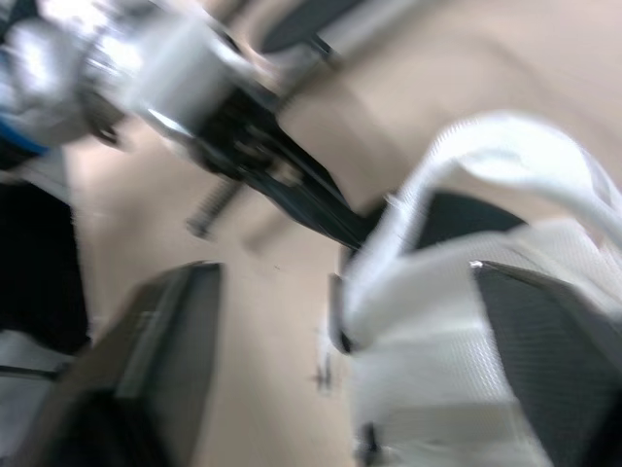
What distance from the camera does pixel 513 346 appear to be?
85mm

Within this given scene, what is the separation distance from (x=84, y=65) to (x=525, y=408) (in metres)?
0.245

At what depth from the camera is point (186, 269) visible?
0.081 m

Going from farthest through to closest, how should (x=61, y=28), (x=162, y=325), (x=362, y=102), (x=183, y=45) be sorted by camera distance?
(x=362, y=102) → (x=61, y=28) → (x=183, y=45) → (x=162, y=325)

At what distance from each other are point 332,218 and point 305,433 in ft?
0.355

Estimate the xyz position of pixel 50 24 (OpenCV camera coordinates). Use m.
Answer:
(-0.143, -0.116, 0.206)

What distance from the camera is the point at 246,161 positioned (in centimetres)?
17.6

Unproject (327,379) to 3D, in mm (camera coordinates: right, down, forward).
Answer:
(9, 75, 195)

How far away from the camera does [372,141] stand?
0.267 metres

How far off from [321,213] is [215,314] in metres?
0.098

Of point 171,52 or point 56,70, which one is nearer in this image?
point 171,52

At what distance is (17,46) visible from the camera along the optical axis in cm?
21.3

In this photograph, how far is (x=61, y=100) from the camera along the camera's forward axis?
0.218 m

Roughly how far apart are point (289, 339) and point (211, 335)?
137 mm

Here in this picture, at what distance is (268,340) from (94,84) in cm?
17.3

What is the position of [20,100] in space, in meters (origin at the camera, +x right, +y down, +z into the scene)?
(-0.171, -0.080, 0.222)

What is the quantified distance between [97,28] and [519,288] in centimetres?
22.3

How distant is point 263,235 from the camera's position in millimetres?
263

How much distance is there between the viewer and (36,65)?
21.3 centimetres

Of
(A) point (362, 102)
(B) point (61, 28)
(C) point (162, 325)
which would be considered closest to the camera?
(C) point (162, 325)

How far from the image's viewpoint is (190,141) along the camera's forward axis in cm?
16.5

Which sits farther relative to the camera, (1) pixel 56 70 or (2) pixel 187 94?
(1) pixel 56 70

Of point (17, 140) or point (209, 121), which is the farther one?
point (17, 140)
